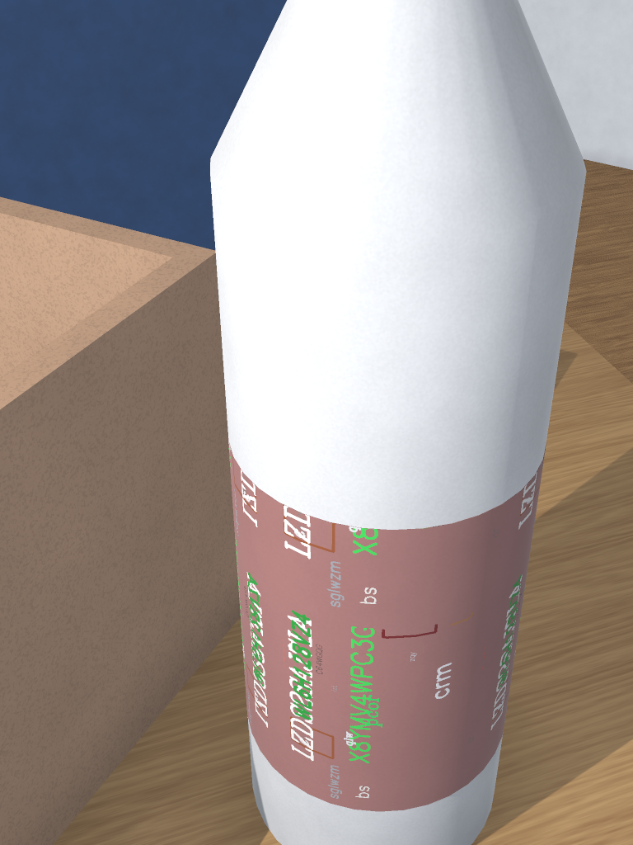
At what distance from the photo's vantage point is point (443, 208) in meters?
0.213

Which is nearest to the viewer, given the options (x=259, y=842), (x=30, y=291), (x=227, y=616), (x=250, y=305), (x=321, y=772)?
(x=250, y=305)

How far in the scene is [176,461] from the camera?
0.364 metres

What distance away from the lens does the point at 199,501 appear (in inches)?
15.22

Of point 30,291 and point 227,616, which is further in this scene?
point 227,616

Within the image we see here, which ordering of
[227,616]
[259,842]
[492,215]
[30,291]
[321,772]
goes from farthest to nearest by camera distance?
[227,616]
[30,291]
[259,842]
[321,772]
[492,215]

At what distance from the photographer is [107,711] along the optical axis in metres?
0.369

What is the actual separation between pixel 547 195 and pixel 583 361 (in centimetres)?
40.1

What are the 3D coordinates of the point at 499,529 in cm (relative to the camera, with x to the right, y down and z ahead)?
(4.7, 2.7, 27.1)

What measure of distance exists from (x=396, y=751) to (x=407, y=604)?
2.37 inches

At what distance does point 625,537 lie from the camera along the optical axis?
19.14 inches

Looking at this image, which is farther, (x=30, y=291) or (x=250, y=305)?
(x=30, y=291)

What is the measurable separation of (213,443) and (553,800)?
0.576 feet

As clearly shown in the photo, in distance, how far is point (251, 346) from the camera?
247 mm

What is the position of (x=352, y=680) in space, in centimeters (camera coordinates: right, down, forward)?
(1.0, 7.1, 29.2)

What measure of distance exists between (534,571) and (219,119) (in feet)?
6.693

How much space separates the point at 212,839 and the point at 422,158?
10.00 inches

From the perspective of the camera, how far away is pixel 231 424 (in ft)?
0.909

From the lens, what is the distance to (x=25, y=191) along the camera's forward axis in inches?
89.90

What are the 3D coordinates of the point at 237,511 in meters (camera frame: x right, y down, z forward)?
(-0.022, 0.025, 0.293)

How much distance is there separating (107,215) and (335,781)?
2189 millimetres

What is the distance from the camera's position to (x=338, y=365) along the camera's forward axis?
234 mm

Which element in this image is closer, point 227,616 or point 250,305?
point 250,305
